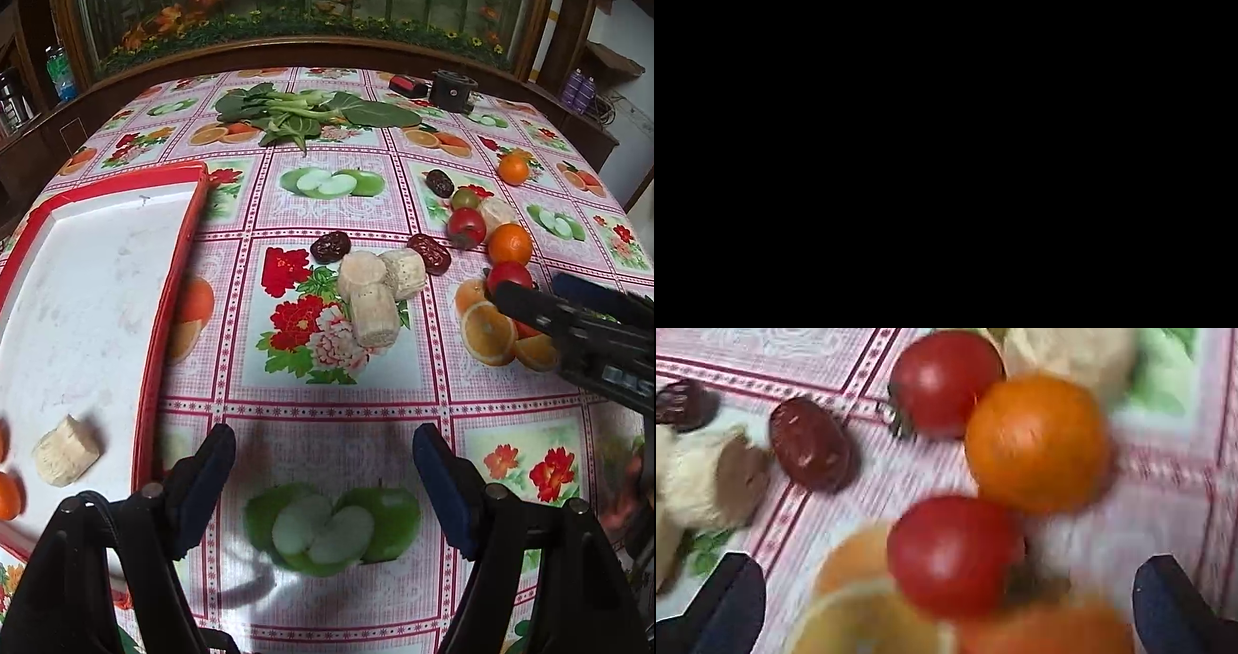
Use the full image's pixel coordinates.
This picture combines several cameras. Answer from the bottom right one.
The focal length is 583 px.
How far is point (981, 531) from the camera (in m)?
0.125
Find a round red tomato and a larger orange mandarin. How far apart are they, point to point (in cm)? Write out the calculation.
Round red tomato: pixel (958, 555), depth ≈ 12.3 cm
Larger orange mandarin: pixel (1036, 443), depth ≈ 13.0 cm
Offset in the image plane ≈ 3.0 cm
Depth offset = 13.0 − 12.3 = 0.7 cm
Straight-line distance = √(offset in the image plane² + depth offset²) = √(3.0² + 0.7²) = 3.1 cm
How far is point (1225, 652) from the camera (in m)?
0.078
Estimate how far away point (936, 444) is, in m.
0.174
